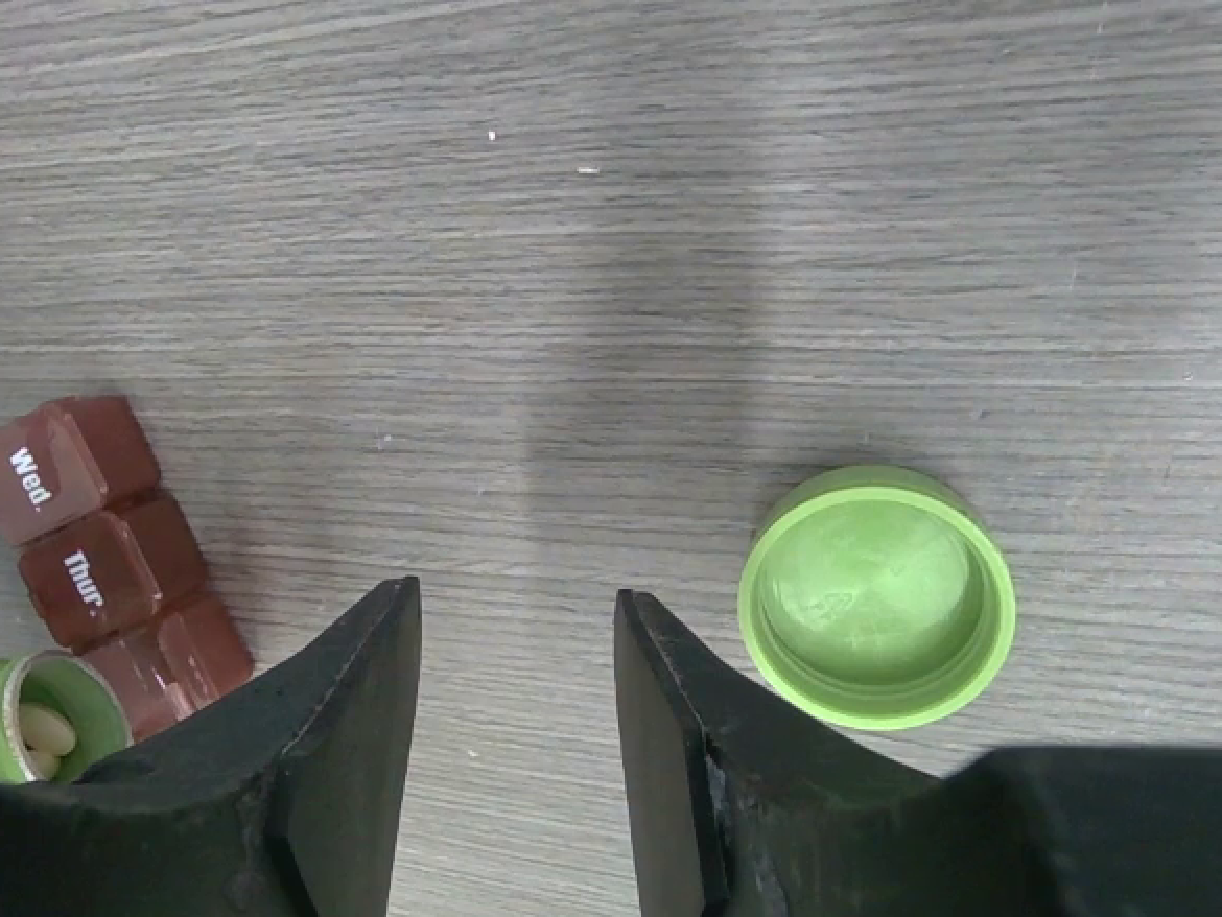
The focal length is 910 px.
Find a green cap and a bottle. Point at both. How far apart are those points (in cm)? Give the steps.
Green cap: at (878, 596), depth ≈ 18.0 cm
Bottle: at (36, 723), depth ≈ 20.3 cm
Gap across the image ≈ 18.4 cm
Depth gap = 20.3 − 18.0 = 2.3 cm
Distance = √(gap across the image² + depth gap²) = √(18.4² + 2.3²) = 18.5 cm
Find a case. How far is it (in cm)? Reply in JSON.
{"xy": [107, 548], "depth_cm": 21.9}
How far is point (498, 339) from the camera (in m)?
0.196
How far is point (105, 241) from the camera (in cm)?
22.2
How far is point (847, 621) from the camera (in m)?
0.183
